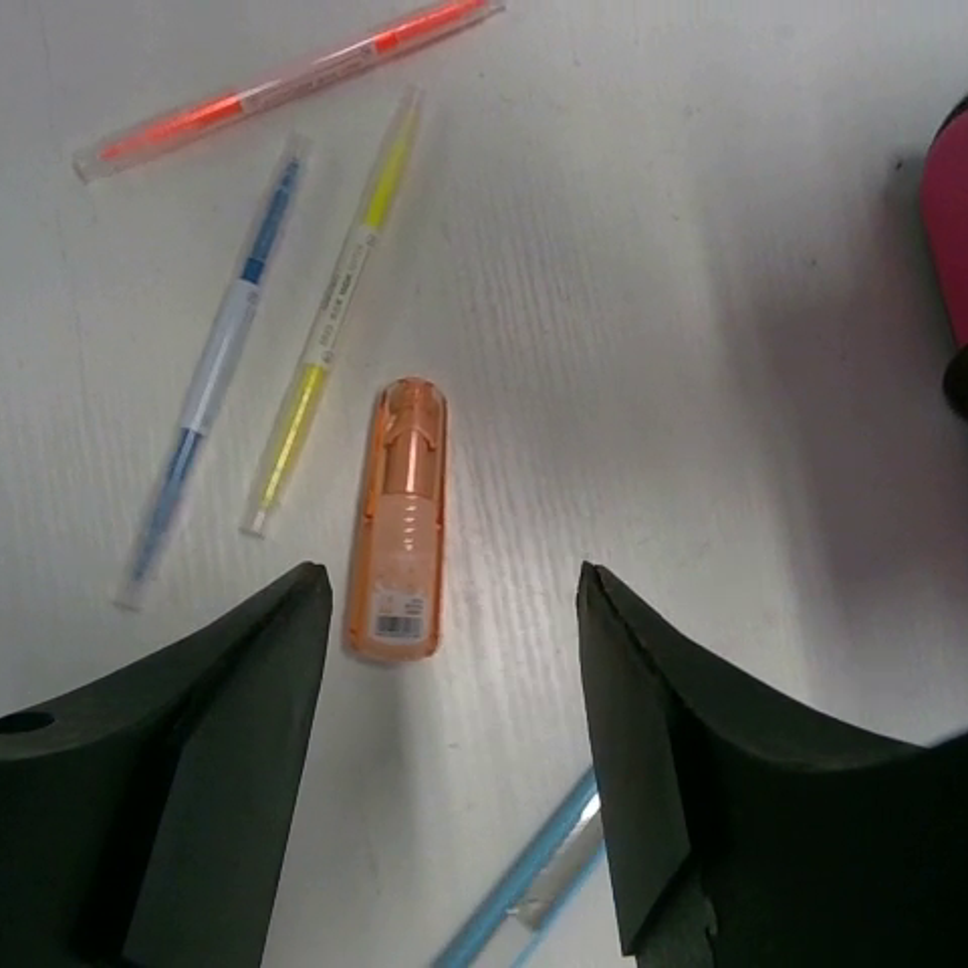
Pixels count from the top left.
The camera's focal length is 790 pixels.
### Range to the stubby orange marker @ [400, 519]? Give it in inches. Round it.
9

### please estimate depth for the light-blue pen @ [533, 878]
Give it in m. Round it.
0.24

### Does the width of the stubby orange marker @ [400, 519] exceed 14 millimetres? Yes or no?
Yes.

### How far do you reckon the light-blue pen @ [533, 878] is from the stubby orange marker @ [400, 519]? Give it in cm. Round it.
12

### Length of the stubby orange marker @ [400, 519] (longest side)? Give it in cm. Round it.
9

